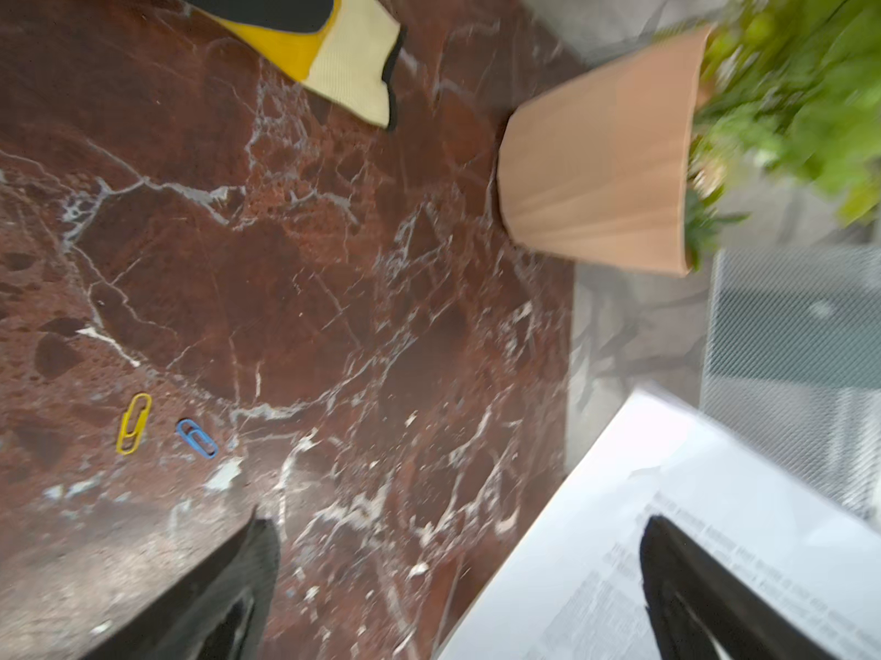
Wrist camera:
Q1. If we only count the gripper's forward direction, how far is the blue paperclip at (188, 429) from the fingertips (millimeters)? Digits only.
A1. 96

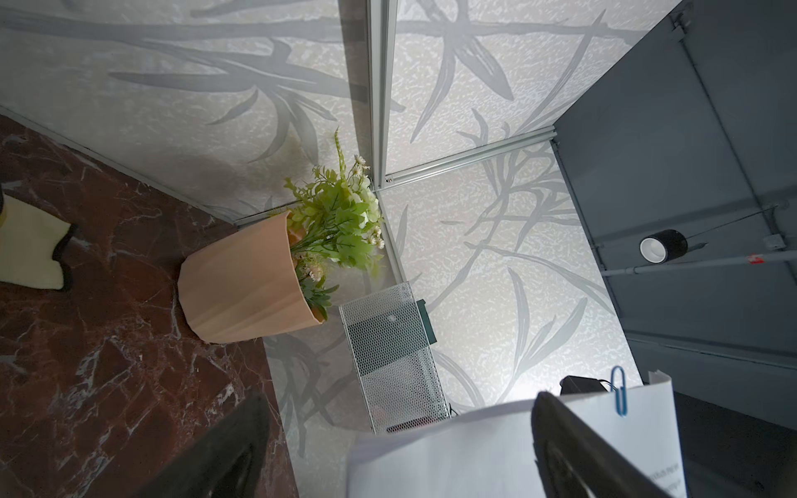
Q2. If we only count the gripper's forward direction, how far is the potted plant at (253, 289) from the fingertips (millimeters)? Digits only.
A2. 285

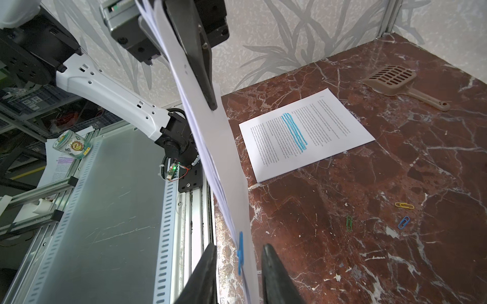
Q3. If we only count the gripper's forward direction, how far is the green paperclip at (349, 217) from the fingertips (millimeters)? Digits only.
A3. 190

